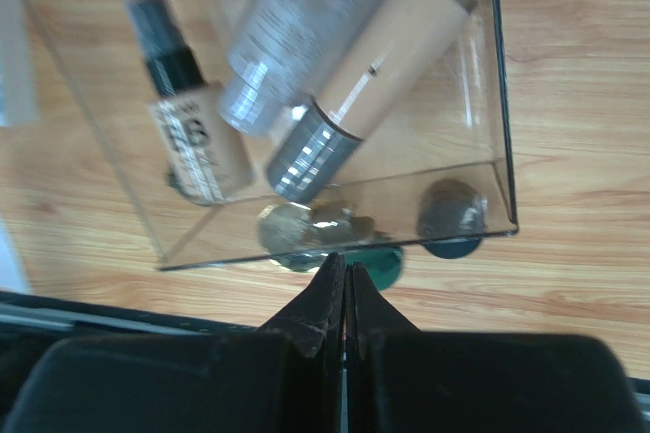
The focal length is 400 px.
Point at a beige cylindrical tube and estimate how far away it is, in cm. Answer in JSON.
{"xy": [410, 35], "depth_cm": 15.8}
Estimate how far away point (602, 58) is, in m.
0.233
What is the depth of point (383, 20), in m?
0.159
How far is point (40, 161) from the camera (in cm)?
35.6
